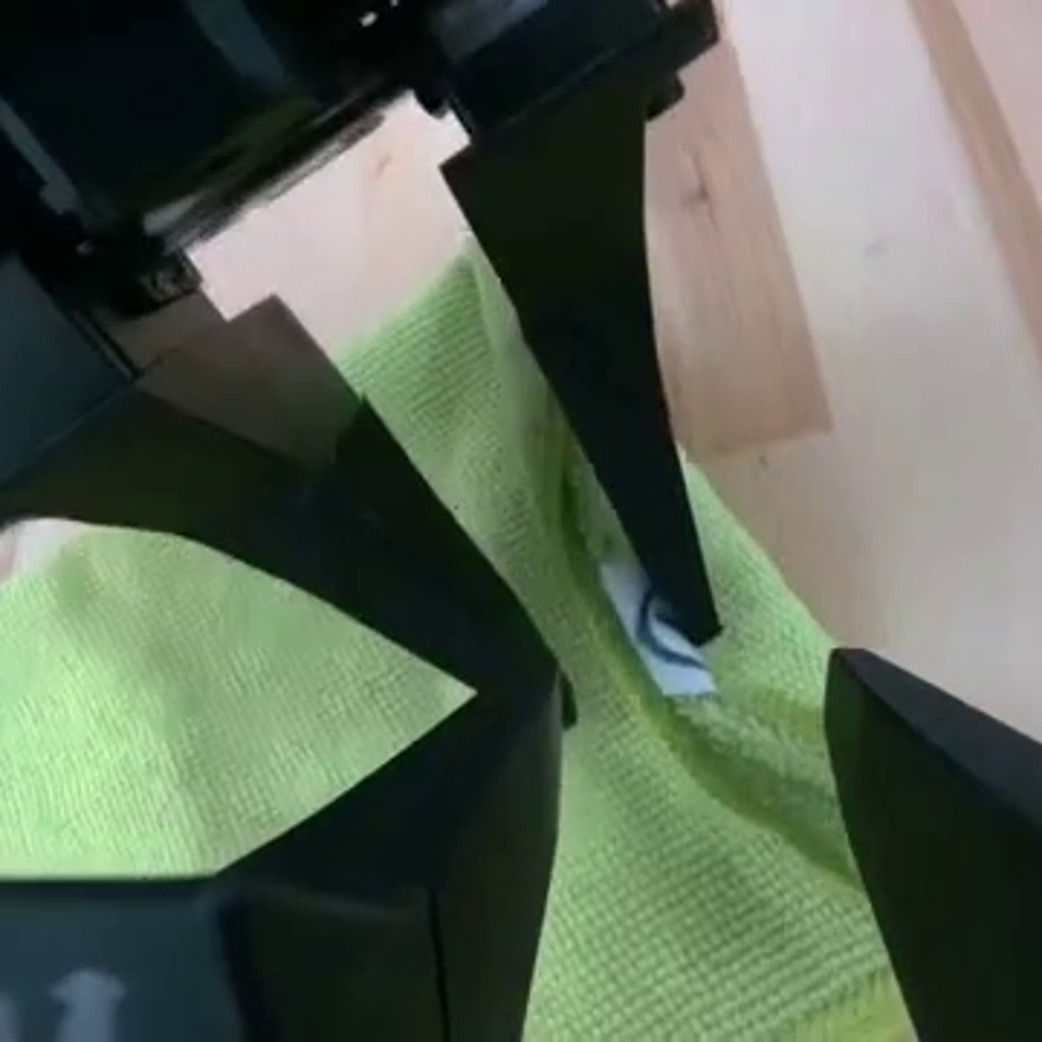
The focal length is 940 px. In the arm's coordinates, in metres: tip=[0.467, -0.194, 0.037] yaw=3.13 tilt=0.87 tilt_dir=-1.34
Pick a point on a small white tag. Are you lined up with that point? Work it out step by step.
Small white tag: at (658, 629)
Going straight down, the gripper lands at: (730, 754)
Gap right in the picture ≈ -0.009 m
Gap up in the picture ≈ 0.019 m
Picture right, in the arm's axes = (cos(yaw), sin(yaw)) = (cos(3.13), sin(3.13)) = (-1.000, 0.012)
Picture up, in the arm's axes = (-sin(yaw), cos(yaw)) = (-0.012, -1.000)
Move = gap right · picture right + gap up · picture up = -0.009 · (-1.000, 0.012) + 0.019 · (-0.012, -1.000) = (0.009, -0.019) m
New position = tip + move = (0.467, -0.194) + (0.009, -0.019) = (0.476, -0.213) m
Distance to move = √(0.009² + (-0.019)²) = 0.021 m
Lined up (within 0.02 m)? 0.021 ≥ 0.02, so no
